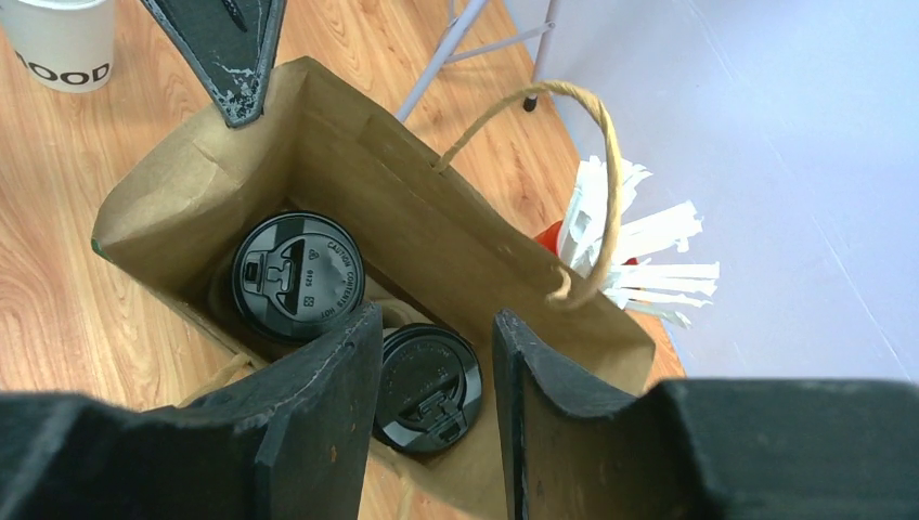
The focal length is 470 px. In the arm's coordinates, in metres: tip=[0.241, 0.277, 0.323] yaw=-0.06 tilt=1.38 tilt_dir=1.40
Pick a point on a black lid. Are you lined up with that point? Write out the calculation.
Black lid: pixel (298, 268)
Where the gripper would land if it went straight down: (267, 424)
Error right in the image ≈ -0.022 m (measured parallel to the ground, though from here the point appears right of the landing spot)
Error up in the image ≈ 0.071 m
Image right, in the arm's axes = (cos(yaw), sin(yaw)) = (cos(-0.06), sin(-0.06)) = (0.998, -0.060)
Image up, in the arm's axes = (-sin(yaw), cos(yaw)) = (0.060, 0.998)
Move = error right × image right + error up × image up = -0.022 × (0.998, -0.060) + 0.071 × (0.060, 0.998) = (-0.018, 0.072) m
New position = tip + move = (0.241, 0.277) + (-0.018, 0.072) = (0.223, 0.349) m
Length of the move = √((-0.018)² + 0.072²) = 0.074 m
Lined up (within 0.02 m)? 0.074 ≥ 0.02, so no
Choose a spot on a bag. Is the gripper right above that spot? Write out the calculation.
Bag: pixel (326, 157)
Where the gripper would land if it went straight down: (267, 424)
Error right in the image ≈ -0.026 m (measured parallel to the ground, though from here the point appears right of the landing spot)
Error up in the image ≈ 0.116 m
Image right, in the arm's axes = (cos(yaw), sin(yaw)) = (cos(-0.06), sin(-0.06)) = (0.998, -0.060)
Image up, in the arm's axes = (-sin(yaw), cos(yaw)) = (0.060, 0.998)
Move = error right × image right + error up × image up = -0.026 × (0.998, -0.060) + 0.116 × (0.060, 0.998) = (-0.019, 0.117) m
New position = tip + move = (0.241, 0.277) + (-0.019, 0.117) = (0.222, 0.394) m
Length of the move = √((-0.019)² + 0.117²) = 0.119 m
Lined up (within 0.02 m)? 0.119 ≥ 0.02, so no
